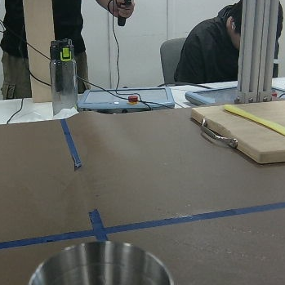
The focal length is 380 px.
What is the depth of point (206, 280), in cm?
29.3
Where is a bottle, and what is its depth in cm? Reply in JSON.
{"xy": [63, 77], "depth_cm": 96.8}
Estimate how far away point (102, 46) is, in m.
2.649
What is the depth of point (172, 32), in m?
2.718
